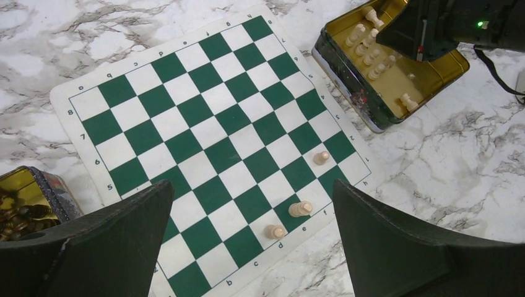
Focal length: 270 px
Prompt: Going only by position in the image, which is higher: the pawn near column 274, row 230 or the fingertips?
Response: The fingertips.

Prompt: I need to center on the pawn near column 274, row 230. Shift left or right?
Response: right

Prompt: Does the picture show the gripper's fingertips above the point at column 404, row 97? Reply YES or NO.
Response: NO.

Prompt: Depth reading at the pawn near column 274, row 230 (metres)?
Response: 0.325

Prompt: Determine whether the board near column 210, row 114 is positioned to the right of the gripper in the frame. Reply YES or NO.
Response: NO.

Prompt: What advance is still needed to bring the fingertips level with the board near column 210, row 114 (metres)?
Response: 0.192

